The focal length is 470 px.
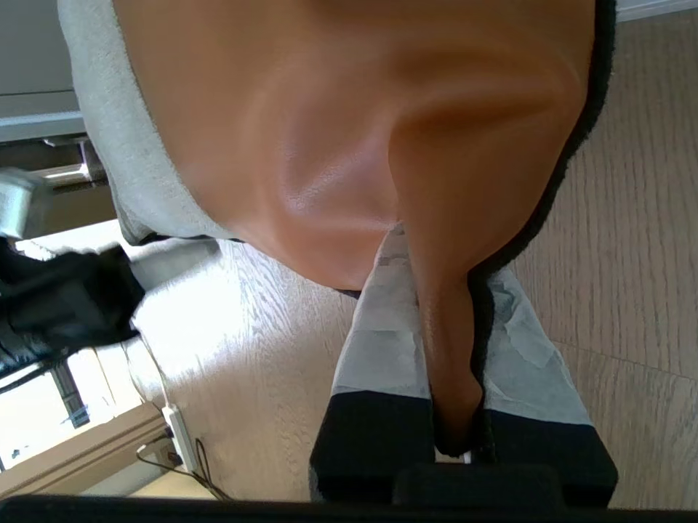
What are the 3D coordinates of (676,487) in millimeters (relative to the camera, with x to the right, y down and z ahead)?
(231, 160, 306)

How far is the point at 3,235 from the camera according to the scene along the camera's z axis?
0.35 metres

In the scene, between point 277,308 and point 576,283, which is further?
point 277,308

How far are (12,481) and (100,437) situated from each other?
0.738 feet

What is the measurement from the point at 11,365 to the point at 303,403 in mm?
440

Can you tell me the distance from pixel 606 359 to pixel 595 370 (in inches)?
0.56

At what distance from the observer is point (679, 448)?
0.30m

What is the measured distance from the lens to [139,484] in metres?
1.53

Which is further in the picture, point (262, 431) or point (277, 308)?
point (262, 431)

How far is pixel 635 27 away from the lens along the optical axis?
0.795 feet

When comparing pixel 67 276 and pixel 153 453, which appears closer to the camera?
pixel 67 276

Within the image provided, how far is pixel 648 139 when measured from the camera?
9.88 inches

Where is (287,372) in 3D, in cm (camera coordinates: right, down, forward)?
(-9.2, 16.9, 72.8)

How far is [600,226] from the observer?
0.29 m

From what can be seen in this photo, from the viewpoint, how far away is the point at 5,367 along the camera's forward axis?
0.34 metres

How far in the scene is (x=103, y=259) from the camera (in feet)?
1.16

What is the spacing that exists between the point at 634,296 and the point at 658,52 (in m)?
0.15
